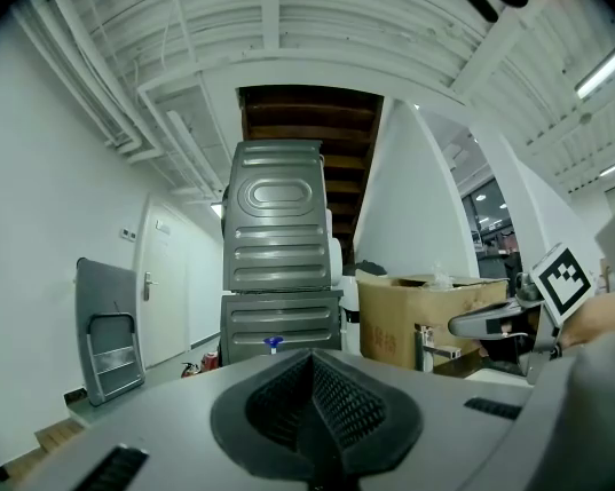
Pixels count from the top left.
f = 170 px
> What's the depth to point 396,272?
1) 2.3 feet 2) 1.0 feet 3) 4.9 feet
3
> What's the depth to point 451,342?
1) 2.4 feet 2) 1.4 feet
2
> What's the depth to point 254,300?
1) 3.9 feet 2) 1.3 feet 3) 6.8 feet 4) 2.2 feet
4
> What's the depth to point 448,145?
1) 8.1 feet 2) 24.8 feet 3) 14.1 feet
1
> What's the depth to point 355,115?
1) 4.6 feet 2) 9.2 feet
1
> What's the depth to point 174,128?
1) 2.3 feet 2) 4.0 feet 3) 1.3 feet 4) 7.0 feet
2
